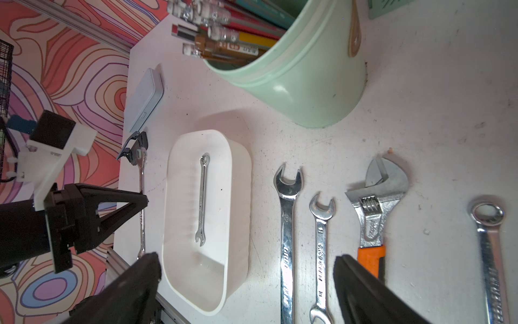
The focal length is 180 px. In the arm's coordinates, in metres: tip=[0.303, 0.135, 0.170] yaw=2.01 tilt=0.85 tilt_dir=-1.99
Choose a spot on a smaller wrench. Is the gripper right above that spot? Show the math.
Smaller wrench: at (202, 201)
Going straight down, the gripper lands at: (329, 223)
Error right in the image ≈ -0.241 m
Error up in the image ≈ 0.016 m
Image right, in the arm's axes = (cos(yaw), sin(yaw)) = (cos(2.01), sin(2.01)) = (-0.425, 0.905)
Image up, in the arm's axes = (-sin(yaw), cos(yaw)) = (-0.905, -0.425)
Move = error right × image right + error up × image up = -0.241 × (-0.425, 0.905) + 0.016 × (-0.905, -0.425) = (0.088, -0.225) m
Goal = tip + move = (0.303, 0.135) + (0.088, -0.225) = (0.391, -0.090) m
Length of the move = √(0.088² + (-0.225)²) = 0.242 m
Lined up (within 0.02 m)? 0.242 ≥ 0.02, so no
